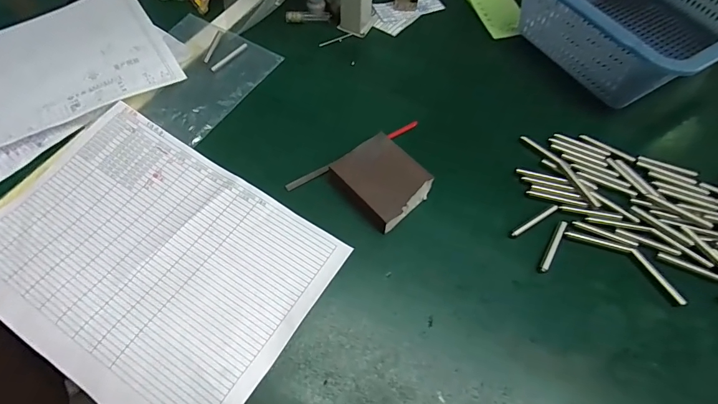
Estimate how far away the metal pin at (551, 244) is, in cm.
35.9
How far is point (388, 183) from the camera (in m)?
0.368
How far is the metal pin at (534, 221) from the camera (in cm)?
37.2
